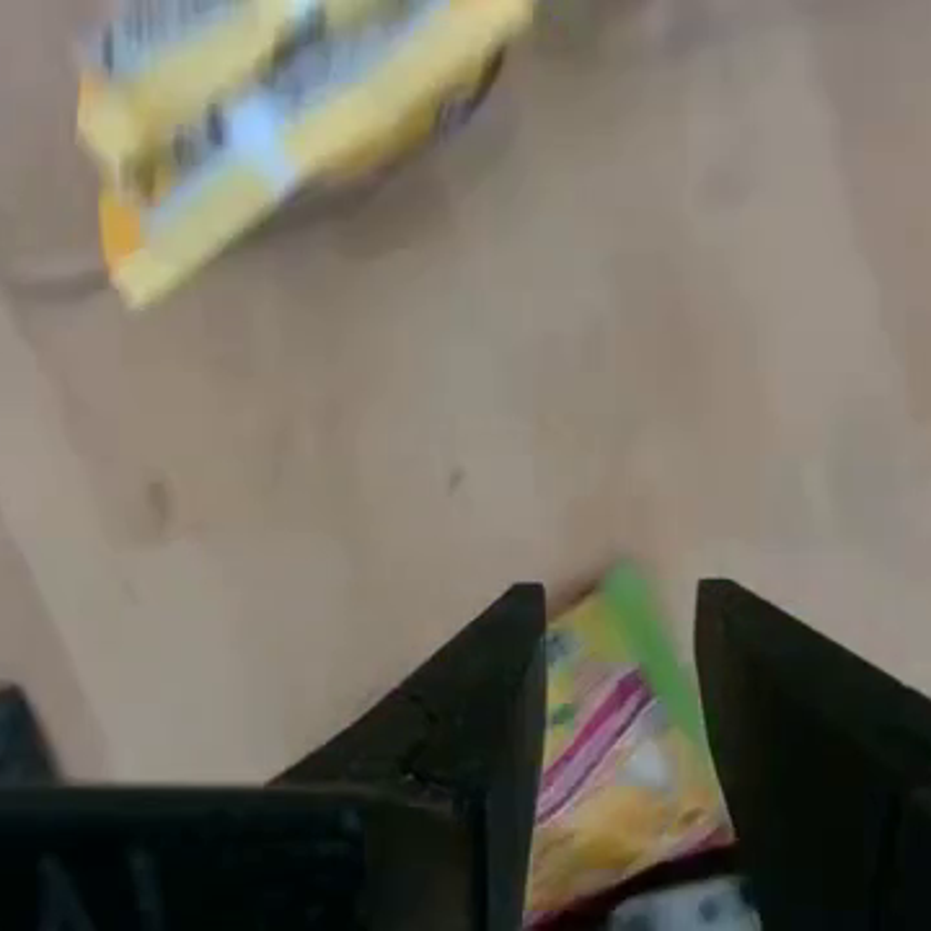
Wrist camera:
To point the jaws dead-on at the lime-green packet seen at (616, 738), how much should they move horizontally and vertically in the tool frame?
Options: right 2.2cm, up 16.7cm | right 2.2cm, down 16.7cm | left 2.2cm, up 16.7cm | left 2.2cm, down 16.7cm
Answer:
right 2.2cm, down 16.7cm
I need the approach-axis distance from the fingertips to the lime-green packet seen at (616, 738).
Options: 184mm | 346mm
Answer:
184mm
